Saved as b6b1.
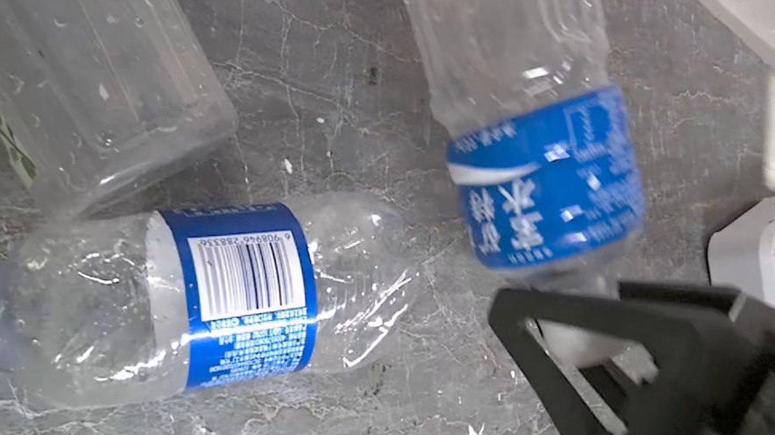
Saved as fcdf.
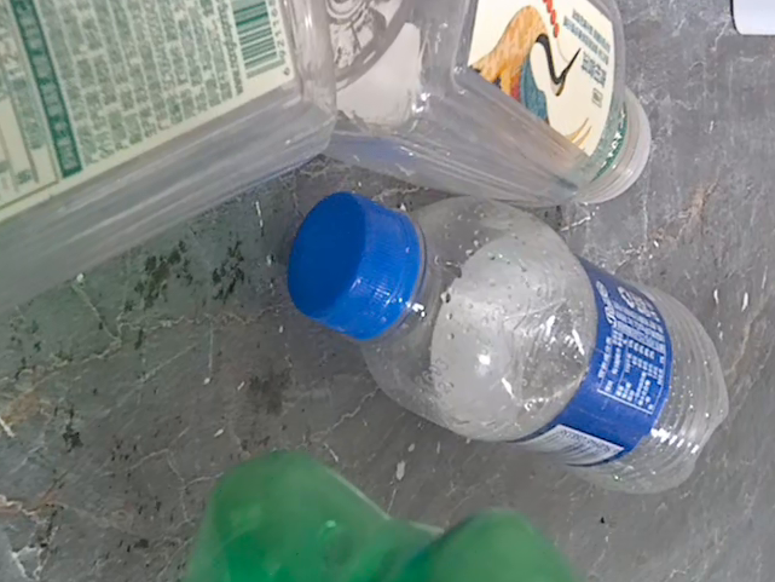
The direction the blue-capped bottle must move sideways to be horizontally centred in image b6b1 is right.
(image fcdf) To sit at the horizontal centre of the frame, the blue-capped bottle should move left.
